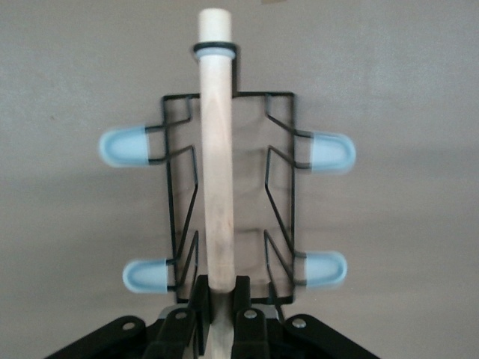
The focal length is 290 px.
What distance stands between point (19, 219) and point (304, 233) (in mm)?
307

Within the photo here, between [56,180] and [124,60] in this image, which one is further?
[56,180]

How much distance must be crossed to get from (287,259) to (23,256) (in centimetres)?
29.1

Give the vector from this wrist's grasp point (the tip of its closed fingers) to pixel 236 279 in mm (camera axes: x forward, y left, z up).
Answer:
(-10, -8, 11)

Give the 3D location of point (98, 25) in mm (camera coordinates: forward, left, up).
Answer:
(275, 137, 150)

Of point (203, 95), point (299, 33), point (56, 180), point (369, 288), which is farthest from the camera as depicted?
point (369, 288)

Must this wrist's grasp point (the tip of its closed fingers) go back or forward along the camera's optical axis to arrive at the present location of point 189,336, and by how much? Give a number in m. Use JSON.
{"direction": "back", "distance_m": 0.059}

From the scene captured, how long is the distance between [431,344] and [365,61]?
0.33m

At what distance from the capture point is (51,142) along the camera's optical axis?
0.966 ft

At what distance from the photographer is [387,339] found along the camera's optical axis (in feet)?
1.11

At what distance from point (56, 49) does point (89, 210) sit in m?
0.16

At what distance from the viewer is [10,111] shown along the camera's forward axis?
0.29m

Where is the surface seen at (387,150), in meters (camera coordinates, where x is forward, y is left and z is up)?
(0.299, -0.151, 0.033)

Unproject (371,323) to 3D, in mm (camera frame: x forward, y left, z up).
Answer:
(335, -151, -165)

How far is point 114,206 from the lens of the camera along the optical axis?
0.31m

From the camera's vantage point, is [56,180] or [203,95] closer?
[203,95]

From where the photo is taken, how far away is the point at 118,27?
0.903 feet

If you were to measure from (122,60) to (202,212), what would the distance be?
17.1 cm

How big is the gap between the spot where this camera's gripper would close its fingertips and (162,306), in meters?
0.20

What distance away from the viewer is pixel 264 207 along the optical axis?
1.012 feet

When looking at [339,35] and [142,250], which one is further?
[142,250]

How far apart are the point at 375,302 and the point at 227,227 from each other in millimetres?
278

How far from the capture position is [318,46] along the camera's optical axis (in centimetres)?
28.0

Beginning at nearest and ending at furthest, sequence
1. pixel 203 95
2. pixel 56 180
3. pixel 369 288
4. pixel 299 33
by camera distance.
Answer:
1. pixel 203 95
2. pixel 299 33
3. pixel 56 180
4. pixel 369 288

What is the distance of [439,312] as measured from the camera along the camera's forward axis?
1.092ft

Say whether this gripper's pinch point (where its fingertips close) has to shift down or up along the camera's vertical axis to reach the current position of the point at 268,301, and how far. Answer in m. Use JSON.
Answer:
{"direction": "down", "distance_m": 0.070}

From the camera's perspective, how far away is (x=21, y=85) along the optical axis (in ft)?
0.93
